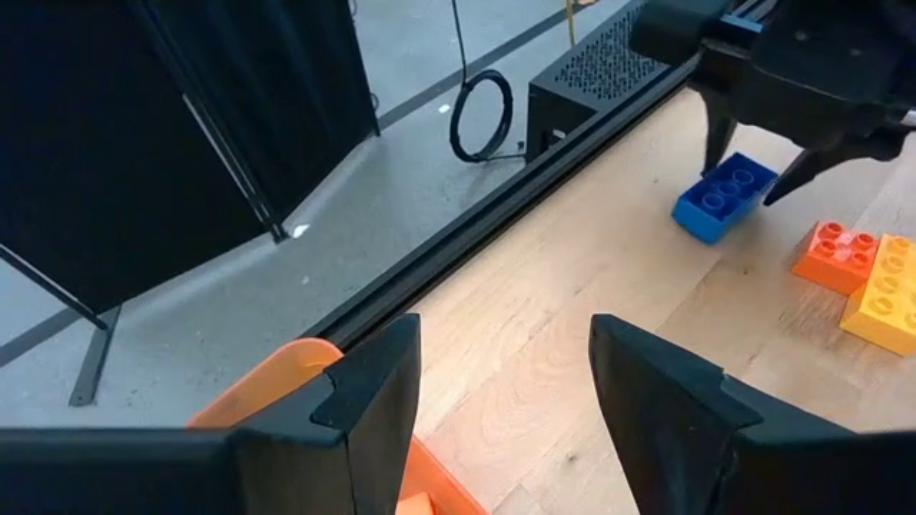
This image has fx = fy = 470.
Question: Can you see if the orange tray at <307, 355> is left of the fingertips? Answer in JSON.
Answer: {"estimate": true}

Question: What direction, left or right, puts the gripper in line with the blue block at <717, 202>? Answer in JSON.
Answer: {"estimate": "right"}

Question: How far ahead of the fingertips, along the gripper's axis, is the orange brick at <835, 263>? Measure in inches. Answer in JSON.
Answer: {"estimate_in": 5.8}

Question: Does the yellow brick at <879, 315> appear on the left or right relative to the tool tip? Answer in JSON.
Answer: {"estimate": "right"}

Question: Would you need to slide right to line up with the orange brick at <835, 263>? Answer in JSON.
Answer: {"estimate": true}

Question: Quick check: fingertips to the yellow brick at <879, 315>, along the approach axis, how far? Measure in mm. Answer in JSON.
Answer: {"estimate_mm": 120}

